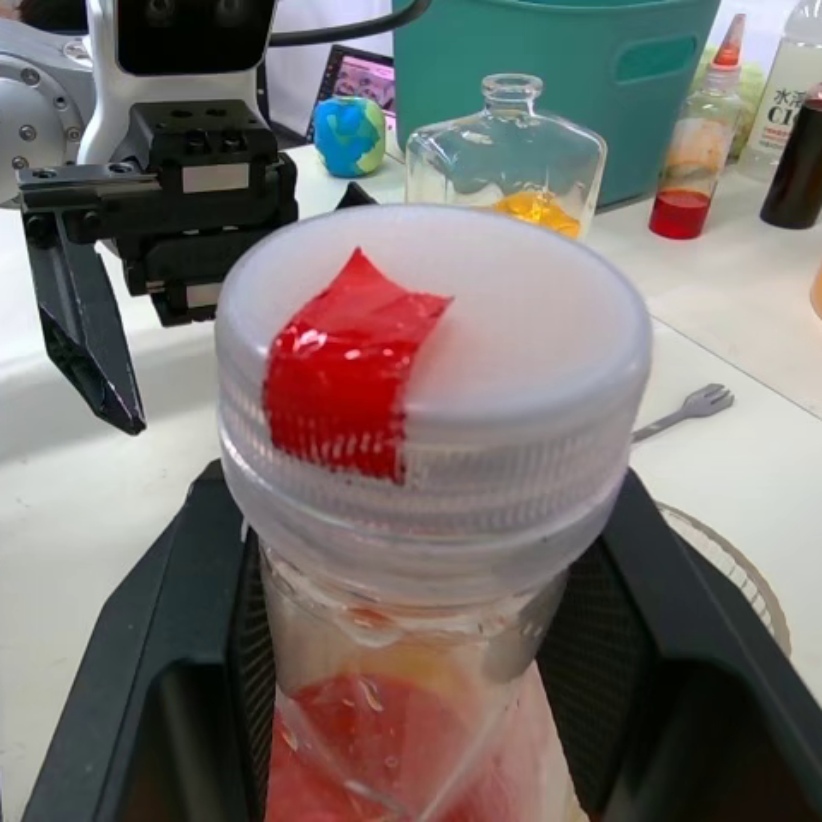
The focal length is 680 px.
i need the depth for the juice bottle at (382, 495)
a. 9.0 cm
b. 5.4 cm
b. 5.4 cm
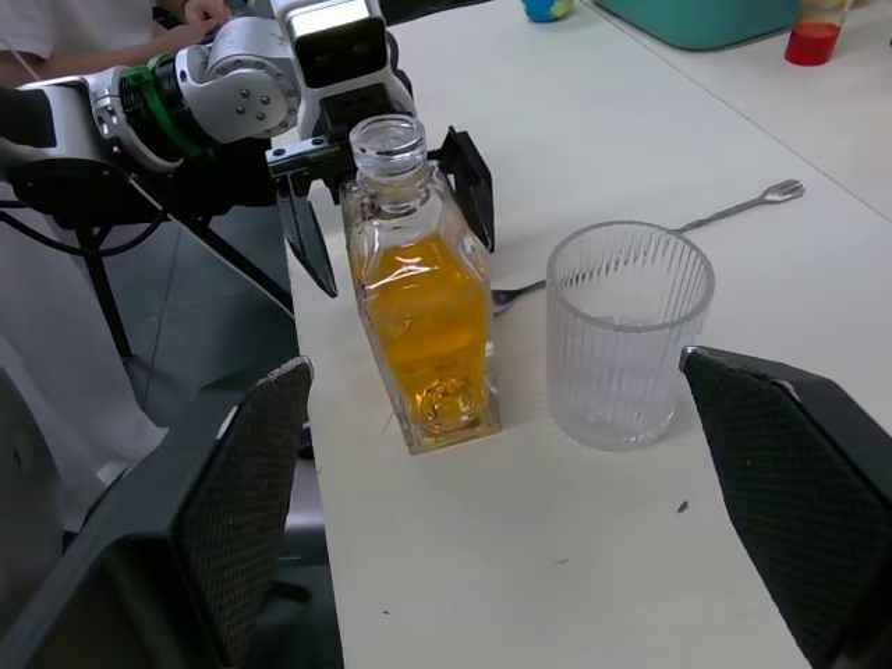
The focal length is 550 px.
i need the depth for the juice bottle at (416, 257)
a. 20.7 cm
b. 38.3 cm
a. 20.7 cm
